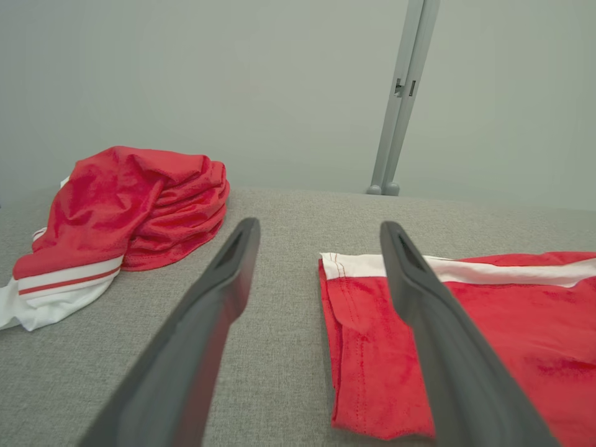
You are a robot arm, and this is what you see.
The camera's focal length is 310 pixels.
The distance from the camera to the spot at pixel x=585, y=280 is 0.250 m.
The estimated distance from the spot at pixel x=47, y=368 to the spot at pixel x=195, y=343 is 0.202 m.
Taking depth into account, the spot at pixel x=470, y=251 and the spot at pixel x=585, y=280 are 0.102 m apart.
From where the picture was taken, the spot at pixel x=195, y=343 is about 0.065 m away.
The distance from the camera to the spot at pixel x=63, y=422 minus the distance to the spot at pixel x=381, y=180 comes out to -0.584 m.
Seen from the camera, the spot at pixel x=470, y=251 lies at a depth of 0.328 m.
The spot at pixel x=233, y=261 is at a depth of 0.085 m.
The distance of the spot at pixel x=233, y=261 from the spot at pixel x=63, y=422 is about 0.178 m.
